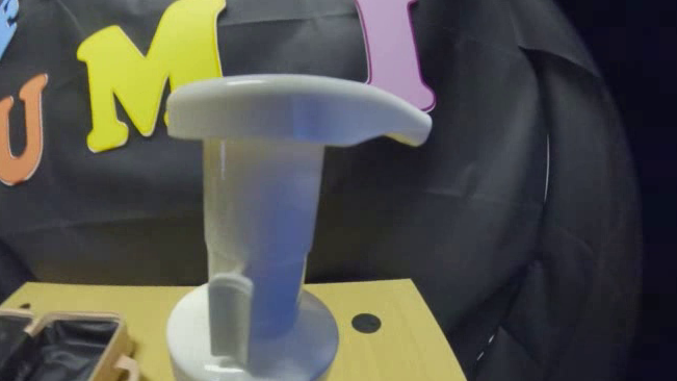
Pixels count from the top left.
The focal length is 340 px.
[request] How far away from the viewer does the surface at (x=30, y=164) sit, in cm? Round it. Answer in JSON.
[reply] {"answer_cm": 57}
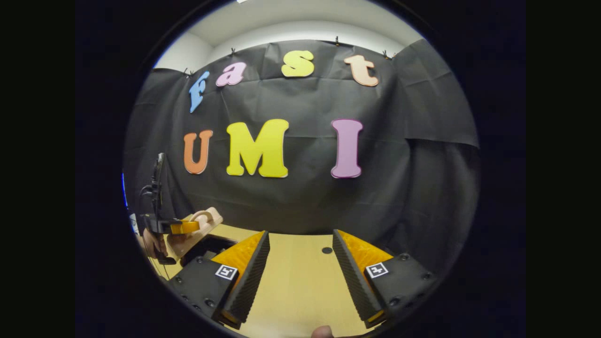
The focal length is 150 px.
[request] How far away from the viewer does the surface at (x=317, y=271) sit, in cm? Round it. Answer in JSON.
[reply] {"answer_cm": 48}
